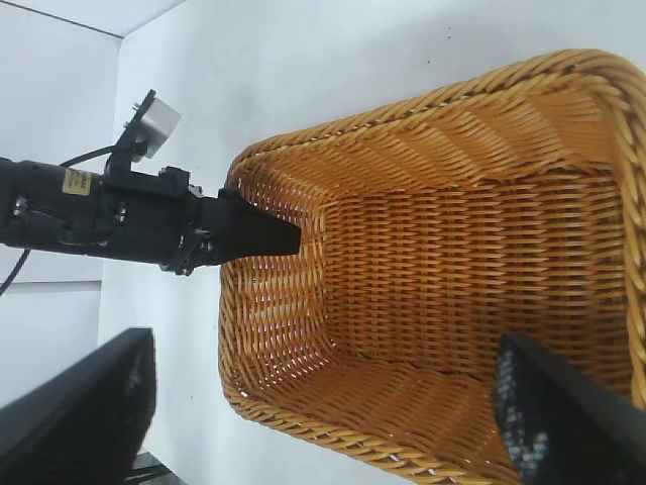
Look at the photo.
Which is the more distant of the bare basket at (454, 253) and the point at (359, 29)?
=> point at (359, 29)
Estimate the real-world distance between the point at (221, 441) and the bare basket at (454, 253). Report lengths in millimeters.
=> 317
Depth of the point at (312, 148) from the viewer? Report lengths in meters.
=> 0.323
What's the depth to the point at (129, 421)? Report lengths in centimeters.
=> 10.6
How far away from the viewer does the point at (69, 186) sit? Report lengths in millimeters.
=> 284
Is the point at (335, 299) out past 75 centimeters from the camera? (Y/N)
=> N
